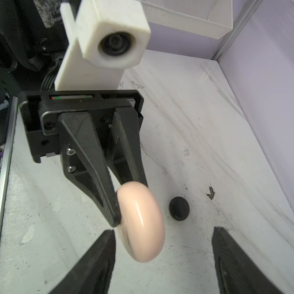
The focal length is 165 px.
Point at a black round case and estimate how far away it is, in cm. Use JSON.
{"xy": [179, 208], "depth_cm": 37.3}
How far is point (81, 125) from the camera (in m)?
0.120
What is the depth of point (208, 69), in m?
0.710
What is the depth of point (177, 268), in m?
0.336
